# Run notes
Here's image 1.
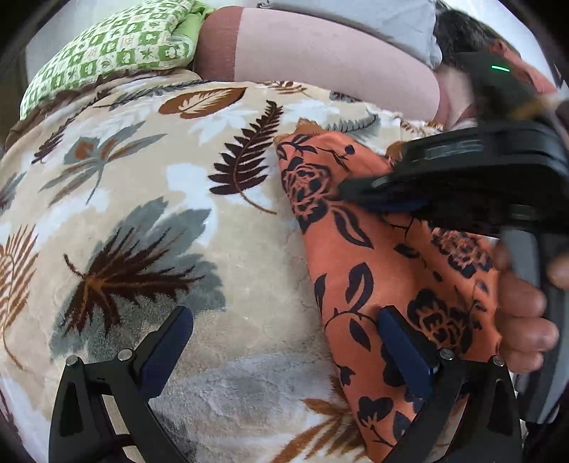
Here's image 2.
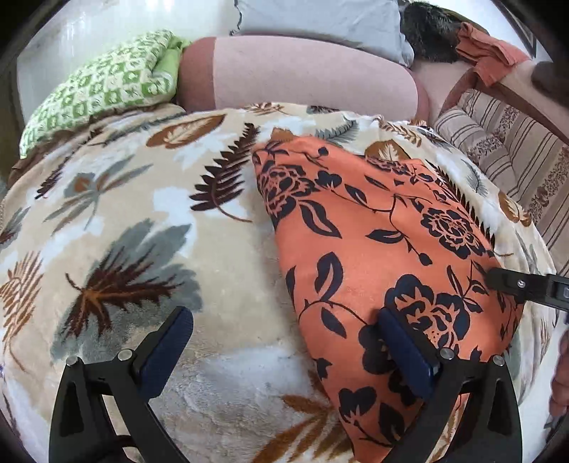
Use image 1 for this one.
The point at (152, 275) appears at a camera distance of 13.8 cm.
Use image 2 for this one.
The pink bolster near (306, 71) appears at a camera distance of 42.3 cm.
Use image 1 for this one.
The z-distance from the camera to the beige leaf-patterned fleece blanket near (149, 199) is 17.0 cm.
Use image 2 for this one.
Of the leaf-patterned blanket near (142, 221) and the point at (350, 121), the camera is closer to the leaf-patterned blanket near (142, 221).
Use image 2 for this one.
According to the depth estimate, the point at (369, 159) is 23.7 cm from the camera.
